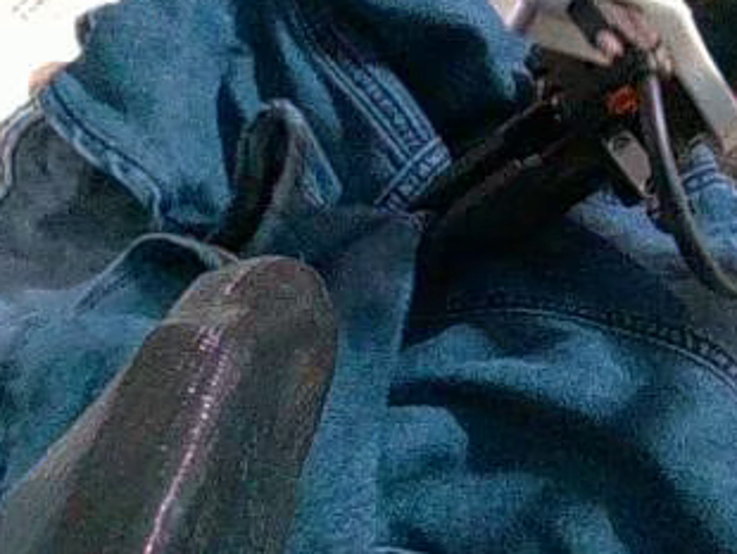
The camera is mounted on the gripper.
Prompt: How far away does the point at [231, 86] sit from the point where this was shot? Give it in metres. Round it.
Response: 0.33 metres

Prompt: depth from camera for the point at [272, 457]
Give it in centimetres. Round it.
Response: 8 centimetres

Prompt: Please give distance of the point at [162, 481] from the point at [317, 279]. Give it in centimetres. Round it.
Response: 4 centimetres

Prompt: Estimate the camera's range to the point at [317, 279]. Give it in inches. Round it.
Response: 4 inches

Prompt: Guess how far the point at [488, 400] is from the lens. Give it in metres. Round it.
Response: 0.27 metres

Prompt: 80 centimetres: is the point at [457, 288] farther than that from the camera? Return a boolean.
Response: false

